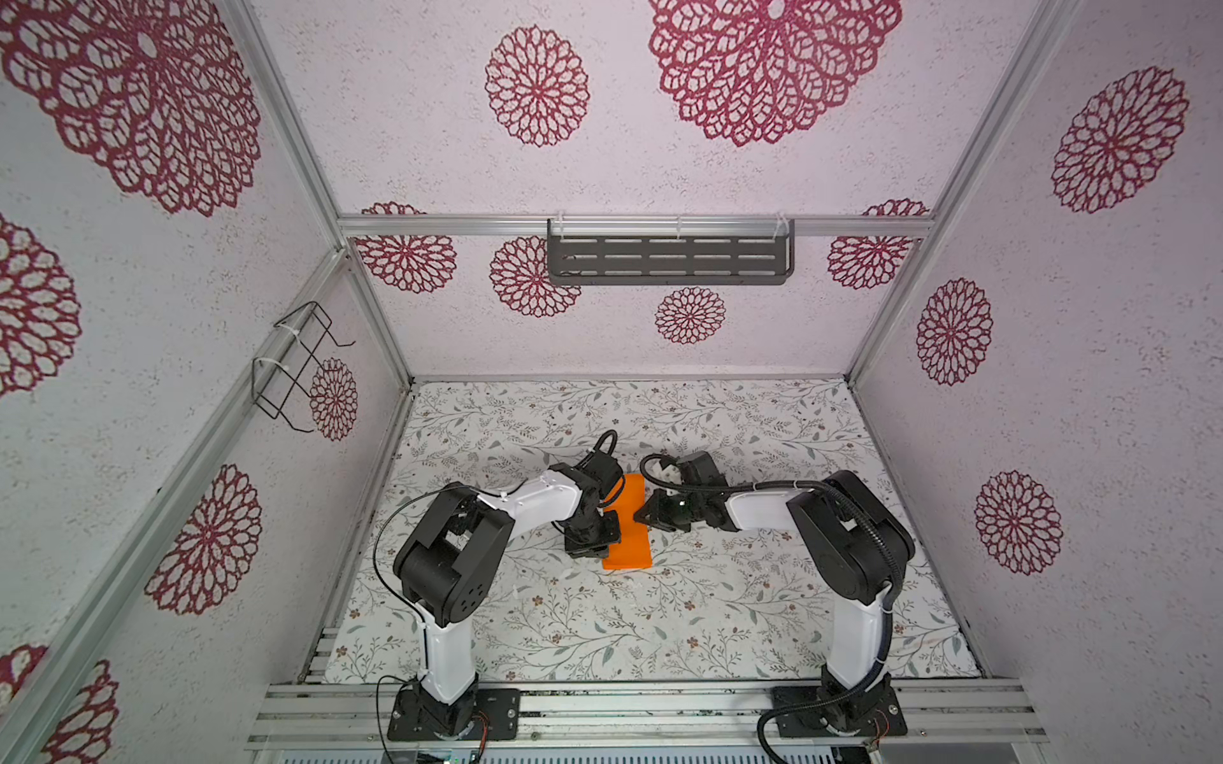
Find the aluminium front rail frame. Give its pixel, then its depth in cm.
(292, 713), 76.7 cm
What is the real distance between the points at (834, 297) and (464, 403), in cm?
92.7
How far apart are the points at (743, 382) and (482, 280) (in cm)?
69.2
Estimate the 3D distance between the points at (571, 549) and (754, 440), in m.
0.523
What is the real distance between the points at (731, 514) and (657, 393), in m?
0.531
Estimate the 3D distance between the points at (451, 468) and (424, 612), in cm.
55.9
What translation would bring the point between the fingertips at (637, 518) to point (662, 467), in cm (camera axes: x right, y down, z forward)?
4.8, -10.8, -2.9
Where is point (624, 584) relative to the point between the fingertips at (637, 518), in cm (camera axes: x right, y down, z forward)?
-3.0, 10.7, -8.9
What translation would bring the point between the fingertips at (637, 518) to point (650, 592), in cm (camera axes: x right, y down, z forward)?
1.7, 11.8, -9.8
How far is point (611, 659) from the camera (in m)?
0.812
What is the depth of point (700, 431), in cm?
113.4
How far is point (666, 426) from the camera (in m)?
1.145
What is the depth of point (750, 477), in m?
1.049
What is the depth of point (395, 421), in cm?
121.1
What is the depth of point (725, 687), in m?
0.788
